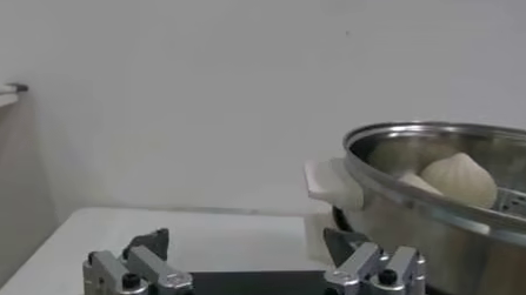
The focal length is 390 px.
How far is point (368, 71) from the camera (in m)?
0.630
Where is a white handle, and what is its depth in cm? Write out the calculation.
Pixel: (334, 188)
Endpoints: (307, 188), (356, 182)
Span in the image = √((356 − 307)² + (188 − 182)²) = 49 px
Actual span ≈ 4.1 cm
Depth = focal length × actual span ÷ span in the image = 390 × 4.1 ÷ 49 = 32.6 cm
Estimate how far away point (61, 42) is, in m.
0.654
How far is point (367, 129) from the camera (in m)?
0.435
